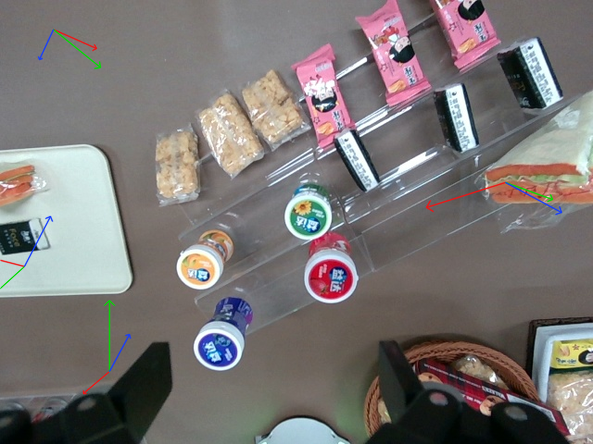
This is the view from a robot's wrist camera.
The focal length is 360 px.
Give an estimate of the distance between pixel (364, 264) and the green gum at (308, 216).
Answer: 22.0 centimetres
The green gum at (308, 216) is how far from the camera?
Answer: 41.4 centimetres
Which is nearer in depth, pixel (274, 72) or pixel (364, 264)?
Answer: pixel (274, 72)
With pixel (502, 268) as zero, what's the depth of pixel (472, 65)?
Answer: -12.4 centimetres
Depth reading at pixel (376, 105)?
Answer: 53.2 centimetres
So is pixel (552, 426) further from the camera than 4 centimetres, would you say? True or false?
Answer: true
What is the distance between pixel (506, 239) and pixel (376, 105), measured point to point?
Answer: 30.3 centimetres
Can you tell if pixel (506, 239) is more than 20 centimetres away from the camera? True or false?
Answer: true
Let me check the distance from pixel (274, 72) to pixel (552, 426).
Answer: 51.1 centimetres
